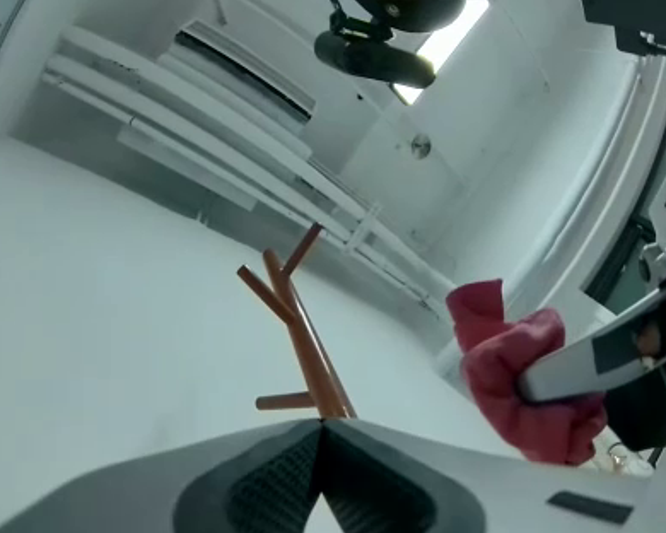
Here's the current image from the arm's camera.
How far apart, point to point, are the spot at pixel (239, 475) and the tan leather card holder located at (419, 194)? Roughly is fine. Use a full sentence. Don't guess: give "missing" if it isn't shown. missing
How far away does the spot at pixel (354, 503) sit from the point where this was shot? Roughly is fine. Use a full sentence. Looking through the camera, the spot at pixel (354, 503) is about 7 centimeters away.
